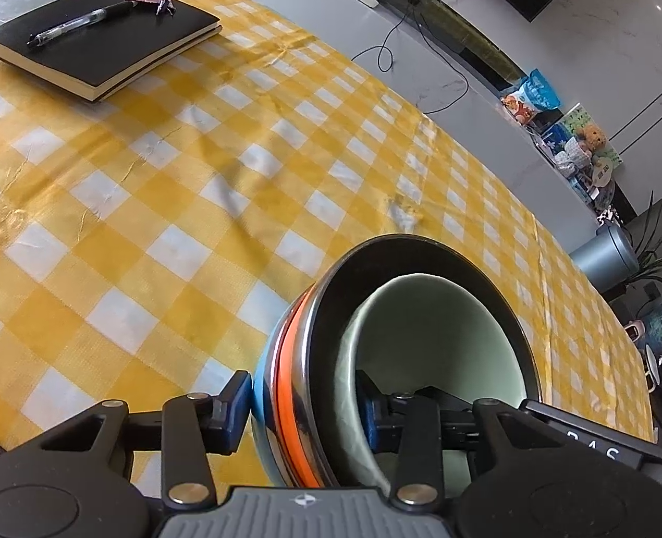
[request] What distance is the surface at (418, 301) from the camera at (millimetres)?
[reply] approx. 153 mm
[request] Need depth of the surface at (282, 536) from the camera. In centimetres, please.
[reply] approx. 4.8 cm
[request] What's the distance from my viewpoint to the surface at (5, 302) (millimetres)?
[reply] approx. 140 mm
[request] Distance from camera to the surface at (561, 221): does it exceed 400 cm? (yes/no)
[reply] no
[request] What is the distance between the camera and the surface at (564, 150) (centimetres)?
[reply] approx. 154.2 cm
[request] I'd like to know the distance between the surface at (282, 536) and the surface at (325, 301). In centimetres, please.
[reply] approx. 8.1 cm
